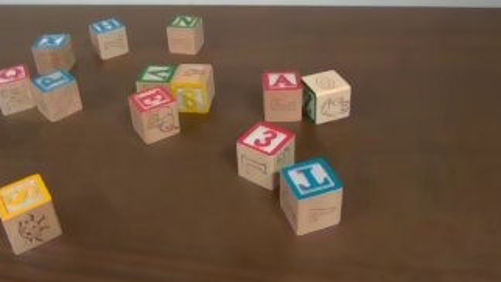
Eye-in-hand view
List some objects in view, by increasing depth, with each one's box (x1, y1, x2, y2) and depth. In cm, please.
wooden alphabet block: [280, 159, 342, 235]; 30.0 cm
wooden alphabet block: [236, 123, 294, 190]; 34.0 cm
wooden alphabet block: [129, 86, 180, 143]; 39.2 cm
wooden alphabet block: [303, 70, 352, 125]; 39.8 cm
wooden alphabet block: [263, 72, 303, 122]; 40.5 cm
wooden alphabet block: [171, 64, 215, 114]; 41.9 cm
wooden alphabet block: [135, 65, 177, 92]; 43.2 cm
wooden alphabet block: [31, 33, 76, 75]; 49.1 cm
wooden alphabet block: [166, 16, 204, 55]; 51.8 cm
wooden alphabet block: [90, 17, 129, 61]; 51.9 cm

